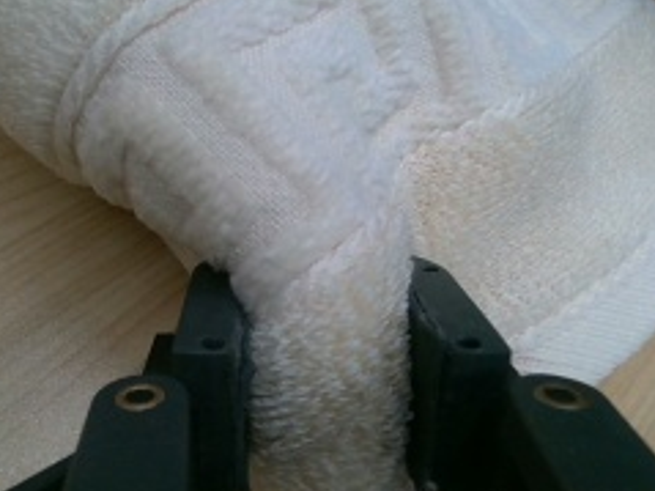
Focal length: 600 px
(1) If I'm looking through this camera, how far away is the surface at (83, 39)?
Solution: 82 mm
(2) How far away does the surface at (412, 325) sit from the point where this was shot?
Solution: 88 mm
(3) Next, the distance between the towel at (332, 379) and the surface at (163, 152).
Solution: 40 mm
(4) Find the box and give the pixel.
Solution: no box visible
